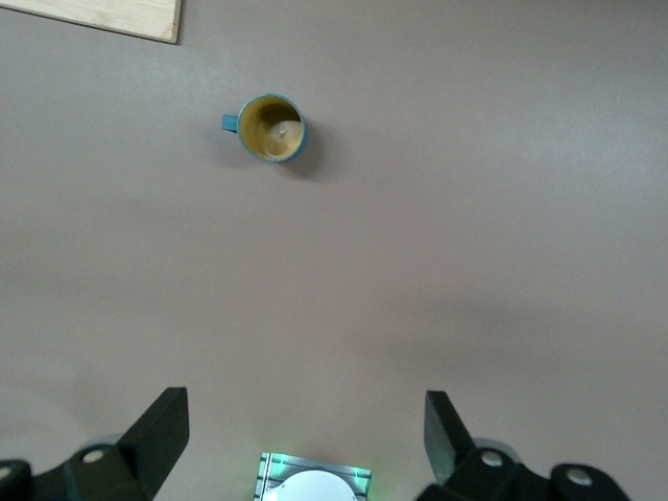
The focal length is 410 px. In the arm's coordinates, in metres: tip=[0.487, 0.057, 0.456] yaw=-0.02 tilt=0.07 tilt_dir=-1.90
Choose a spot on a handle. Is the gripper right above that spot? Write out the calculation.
Handle: pixel (231, 120)
Where the gripper would land: (333, 235)
Error right in the picture ≈ -0.125 m
Error up in the picture ≈ 0.159 m
Picture right, in the arm's axes = (cos(yaw), sin(yaw)) = (cos(-0.02), sin(-0.02)) = (1.000, -0.020)
Picture up, in the arm's axes = (-sin(yaw), cos(yaw)) = (0.020, 1.000)
Move = error right × picture right + error up × picture up = -0.125 × (1.000, -0.020) + 0.159 × (0.020, 1.000) = (-0.122, 0.162) m
New position = tip + move = (0.487, 0.057) + (-0.122, 0.162) = (0.365, 0.219) m
Length of the move = √((-0.122)² + 0.162²) = 0.203 m
Lined up (within 0.02 m)? 0.203 ≥ 0.02, so no
